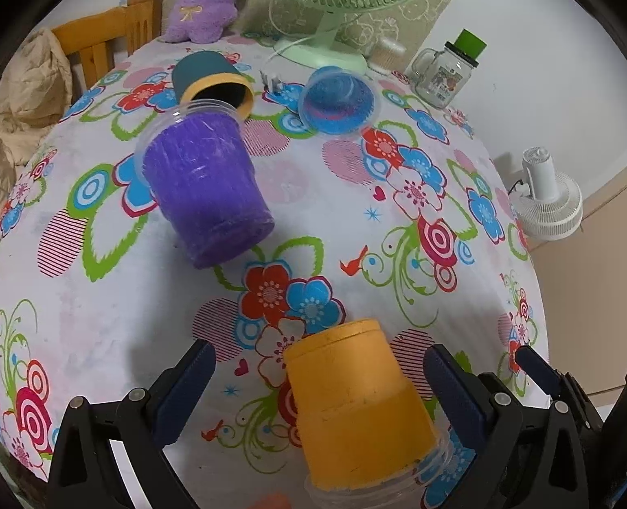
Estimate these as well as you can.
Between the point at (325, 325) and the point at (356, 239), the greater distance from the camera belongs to the point at (356, 239).
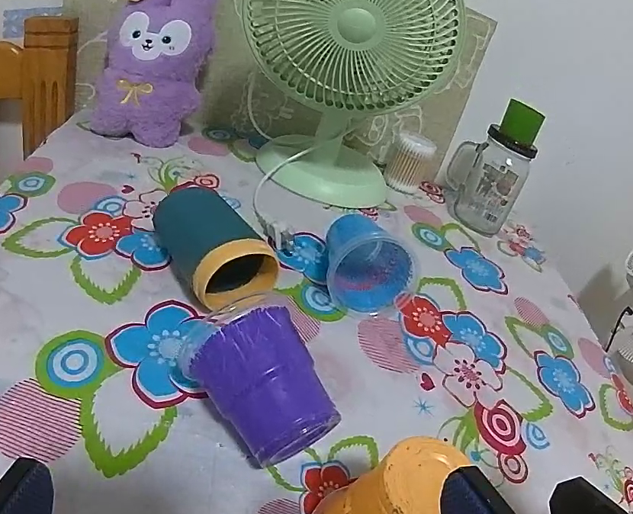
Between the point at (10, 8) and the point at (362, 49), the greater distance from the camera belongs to the point at (10, 8).
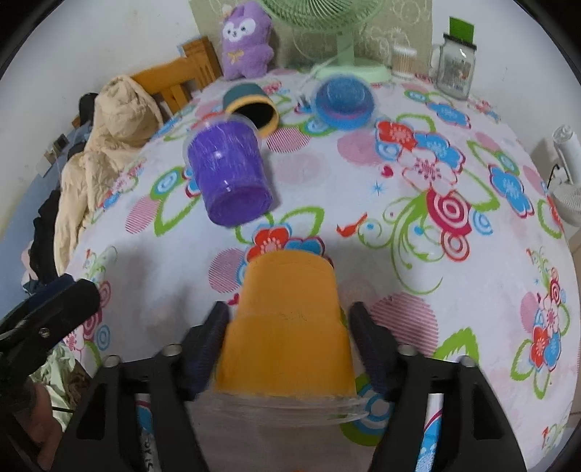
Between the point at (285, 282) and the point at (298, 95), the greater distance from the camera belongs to the point at (298, 95).
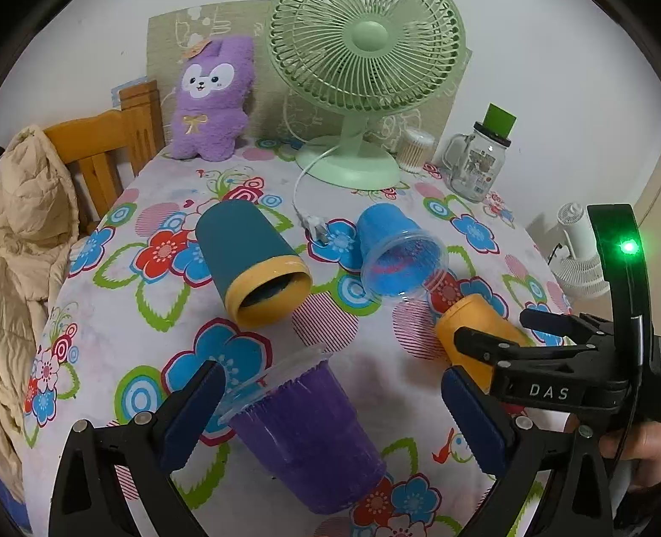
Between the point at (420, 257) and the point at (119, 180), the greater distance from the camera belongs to the point at (119, 180).
